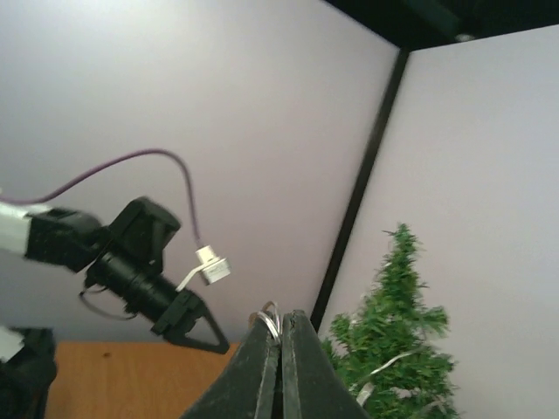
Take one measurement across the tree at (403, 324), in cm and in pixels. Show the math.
Physical size ≈ 15.0 cm
Opposite edges: (331, 334), (447, 318)
Size in pixels = sqrt((447 - 331)^2 + (334 - 318)^2) = 117 px
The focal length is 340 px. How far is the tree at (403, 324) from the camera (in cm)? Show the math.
Distance = focal length * physical size / size in pixels = 340 * 15.0 / 117 = 43.6 cm
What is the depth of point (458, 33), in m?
3.20
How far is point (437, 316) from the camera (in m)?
0.39
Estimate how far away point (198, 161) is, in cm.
81.8
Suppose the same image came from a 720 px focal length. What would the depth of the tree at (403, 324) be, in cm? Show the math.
Distance = focal length * physical size / size in pixels = 720 * 15.0 / 117 = 92.3 cm
